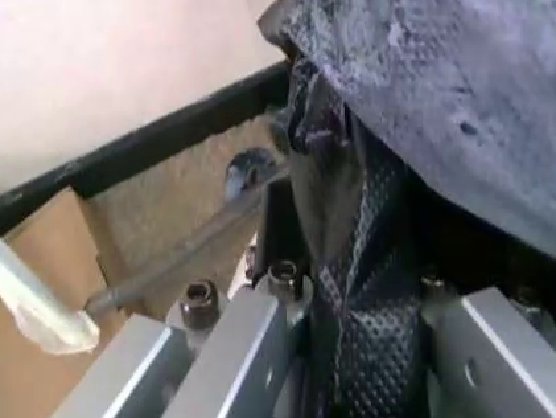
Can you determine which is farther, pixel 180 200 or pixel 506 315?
pixel 180 200

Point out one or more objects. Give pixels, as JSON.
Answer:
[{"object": "garbage bag", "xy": [509, 52]}]

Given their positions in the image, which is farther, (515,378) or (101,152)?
(101,152)

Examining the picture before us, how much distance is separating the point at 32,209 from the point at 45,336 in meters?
0.14

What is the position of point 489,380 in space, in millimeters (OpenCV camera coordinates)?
(38, 23, 76)

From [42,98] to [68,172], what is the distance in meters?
0.08

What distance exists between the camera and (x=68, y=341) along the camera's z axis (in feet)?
1.17

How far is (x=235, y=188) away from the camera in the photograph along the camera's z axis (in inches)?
18.73

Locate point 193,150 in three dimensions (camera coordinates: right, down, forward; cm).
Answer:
(-9.6, -5.1, 49.4)

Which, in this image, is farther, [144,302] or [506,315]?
[144,302]

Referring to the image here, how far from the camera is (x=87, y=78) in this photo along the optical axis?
385 mm

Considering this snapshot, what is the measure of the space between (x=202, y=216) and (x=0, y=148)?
195mm

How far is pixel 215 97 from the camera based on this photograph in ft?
1.51

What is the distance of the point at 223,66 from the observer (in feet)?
1.42

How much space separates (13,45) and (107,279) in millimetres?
169

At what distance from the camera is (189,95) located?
0.45 metres

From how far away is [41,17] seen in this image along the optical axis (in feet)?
1.07

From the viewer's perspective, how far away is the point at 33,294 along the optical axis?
1.182 ft
